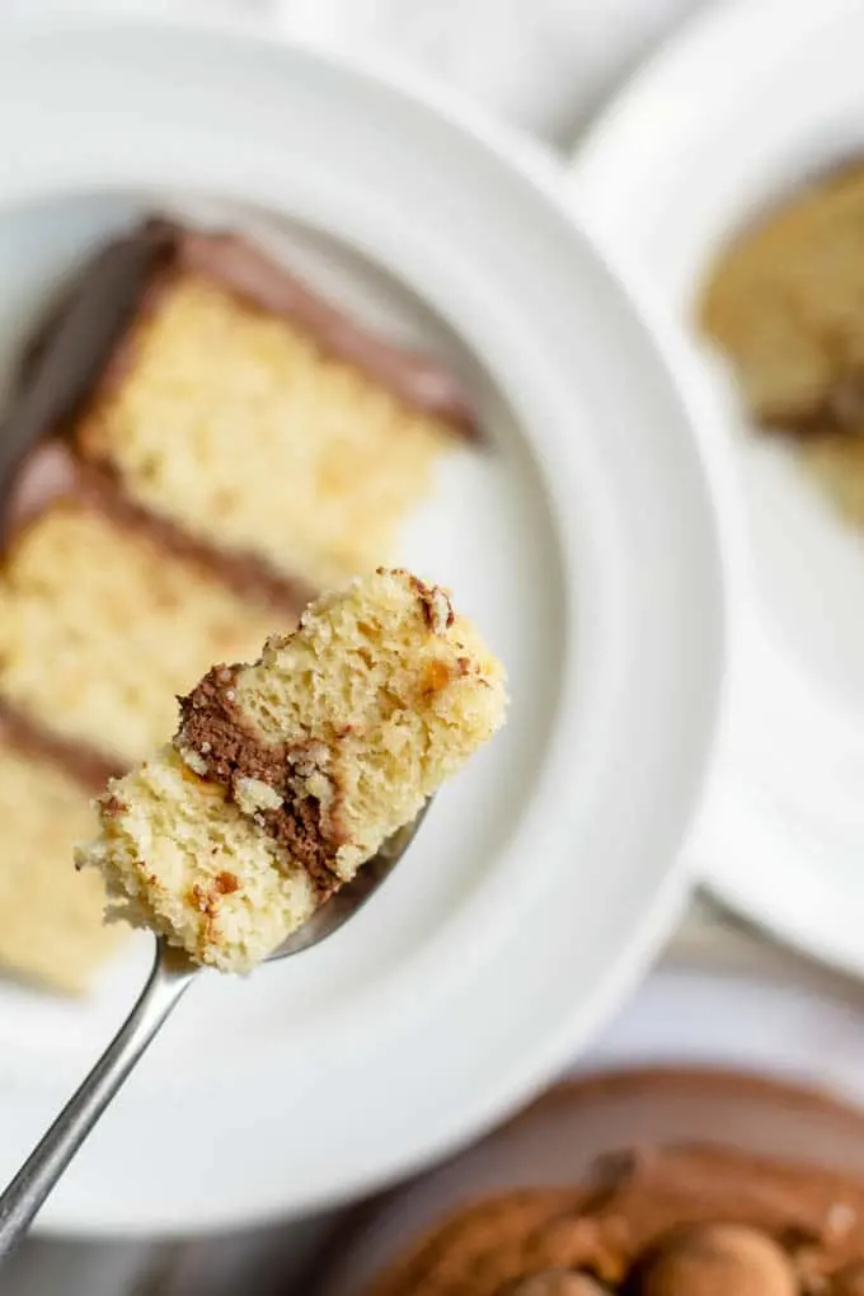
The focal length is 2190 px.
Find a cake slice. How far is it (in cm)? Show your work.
Location: (242, 403)
Edges: (59, 310), (423, 493)
Size in pixels = √((423 − 59)² + (493 − 310)²) = 407 px
Real size ≈ 6.5 cm
Depth = focal length × real size / size in pixels = 2190 × 6.5 / 407 = 35.0 cm
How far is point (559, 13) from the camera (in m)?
0.372
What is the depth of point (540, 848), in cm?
34.5
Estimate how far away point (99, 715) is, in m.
0.349
